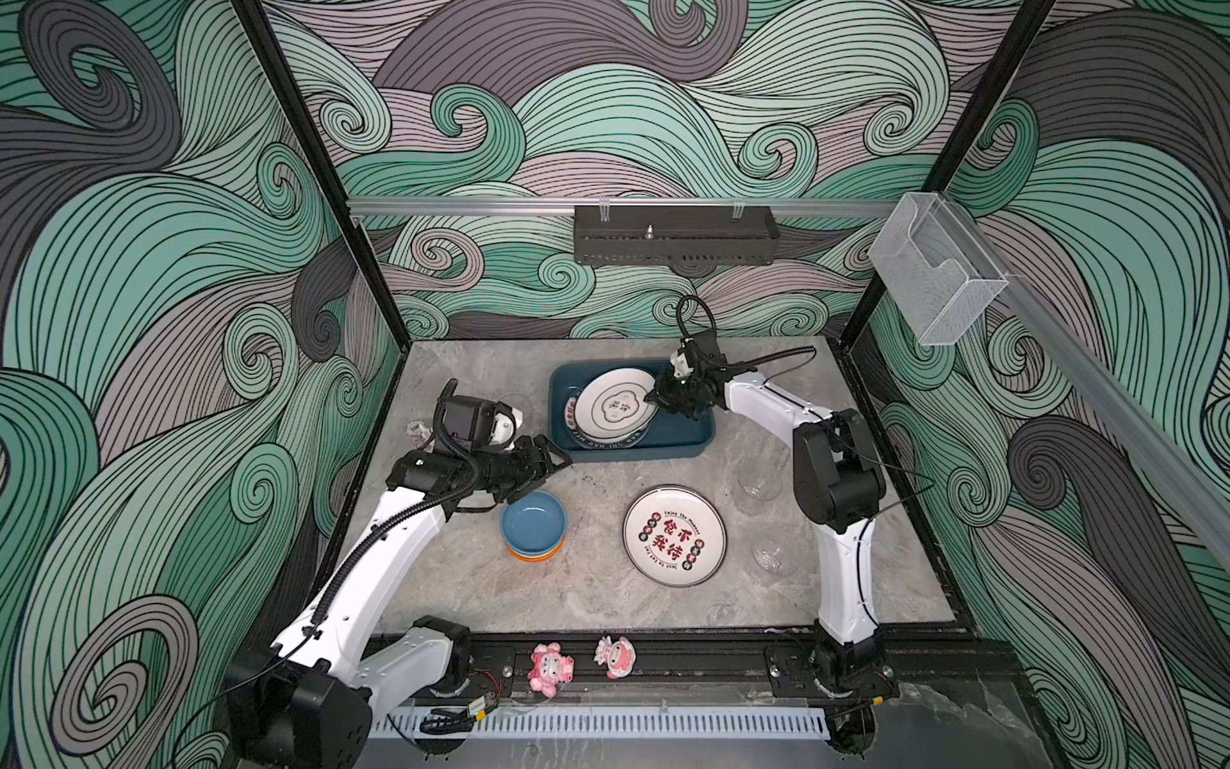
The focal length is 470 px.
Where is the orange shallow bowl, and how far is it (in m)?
(532, 559), 0.826 m
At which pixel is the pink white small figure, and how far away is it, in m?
(619, 657), 0.734 m
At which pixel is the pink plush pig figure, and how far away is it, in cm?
(549, 669), 72.0 cm
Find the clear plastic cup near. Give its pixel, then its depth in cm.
(772, 556), 87.3 cm
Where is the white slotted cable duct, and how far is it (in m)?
(633, 722), 0.710 m
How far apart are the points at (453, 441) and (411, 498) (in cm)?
9.6
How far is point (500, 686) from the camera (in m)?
0.725
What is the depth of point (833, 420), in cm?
59.8
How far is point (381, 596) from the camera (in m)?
0.450
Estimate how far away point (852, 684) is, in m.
0.683
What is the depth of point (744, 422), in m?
1.080
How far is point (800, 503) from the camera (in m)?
0.613
